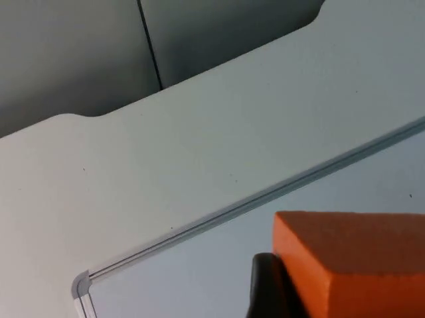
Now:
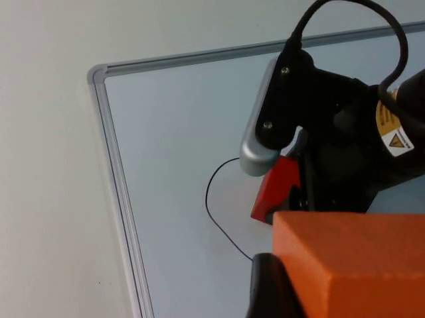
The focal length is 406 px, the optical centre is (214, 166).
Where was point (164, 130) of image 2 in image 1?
out of view
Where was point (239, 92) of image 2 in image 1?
[226, 265]
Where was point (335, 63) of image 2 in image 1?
[318, 203]
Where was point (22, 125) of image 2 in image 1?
out of view
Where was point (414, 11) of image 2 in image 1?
[395, 110]
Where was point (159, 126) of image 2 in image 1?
out of view
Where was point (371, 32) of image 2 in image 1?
[351, 154]
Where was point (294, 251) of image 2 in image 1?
on the gripper
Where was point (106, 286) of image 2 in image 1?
out of view
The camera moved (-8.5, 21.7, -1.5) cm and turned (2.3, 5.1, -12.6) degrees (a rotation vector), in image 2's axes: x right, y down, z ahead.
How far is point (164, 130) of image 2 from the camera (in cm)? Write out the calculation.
Match in image 1: out of view, so can't triangulate
Depth by eye ≈ 44.6 cm
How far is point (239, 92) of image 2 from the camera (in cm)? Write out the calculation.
Match in image 1: (226, 265)
Lens distortion: small
Corrected for the turn = (226, 265) rotated by (-2.3, -5.1, 12.6) degrees = (166, 279)
Disparity in y = 279 − 92 = 187 px
Pixels from centre = 279 − 166 = 113 px
Depth = (focal length × move down − pixels from centre × move ahead) ÷ disparity = (406 × 21.7 − 113 × (-1.5)) ÷ 187 = (8810.2 − (-169.5)) ÷ 187 = 8979.7 ÷ 187 = 48.0 cm
